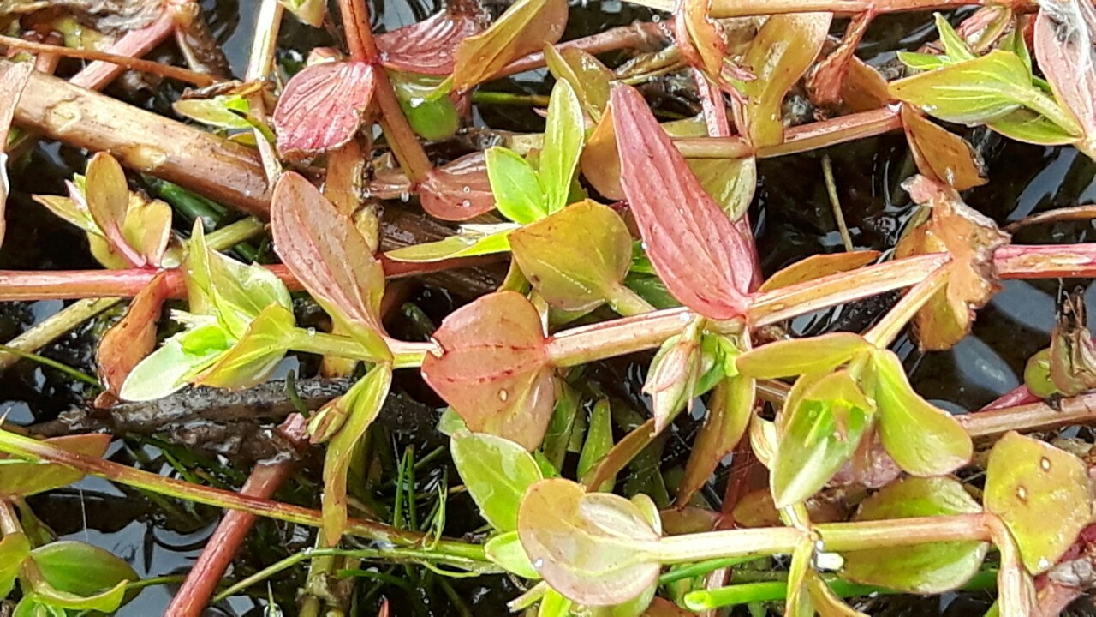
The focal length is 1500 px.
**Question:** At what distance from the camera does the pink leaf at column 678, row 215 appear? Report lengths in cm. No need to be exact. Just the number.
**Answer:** 11

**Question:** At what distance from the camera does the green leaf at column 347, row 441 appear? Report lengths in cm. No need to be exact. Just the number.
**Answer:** 12

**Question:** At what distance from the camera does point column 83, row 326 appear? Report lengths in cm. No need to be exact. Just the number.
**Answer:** 16

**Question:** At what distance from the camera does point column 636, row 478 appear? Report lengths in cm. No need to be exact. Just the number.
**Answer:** 14

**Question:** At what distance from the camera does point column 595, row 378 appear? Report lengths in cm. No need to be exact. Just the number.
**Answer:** 15

